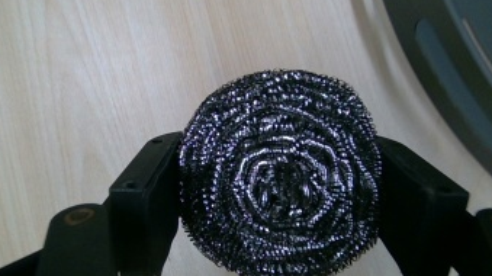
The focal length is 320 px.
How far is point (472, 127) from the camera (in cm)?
14.1
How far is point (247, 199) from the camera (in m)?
0.067
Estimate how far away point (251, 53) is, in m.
0.160
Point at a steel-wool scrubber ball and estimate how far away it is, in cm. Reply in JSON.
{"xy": [280, 154], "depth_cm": 6.7}
